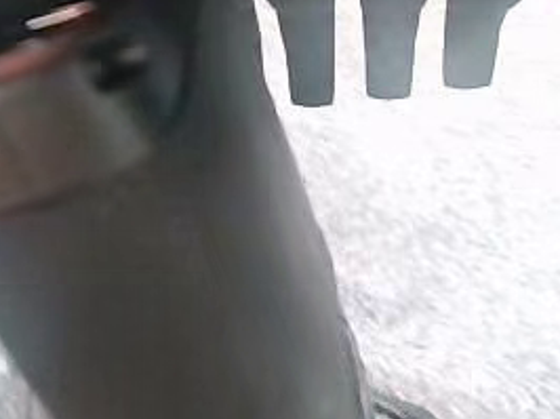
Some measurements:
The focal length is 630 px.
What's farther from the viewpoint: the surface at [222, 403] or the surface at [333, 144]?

Farther: the surface at [333, 144]

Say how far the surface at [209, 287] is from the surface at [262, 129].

Estimated: 0.016 m.

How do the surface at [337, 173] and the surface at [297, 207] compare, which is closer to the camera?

The surface at [297, 207], by the look of it.

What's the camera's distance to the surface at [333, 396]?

Around 0.080 m.

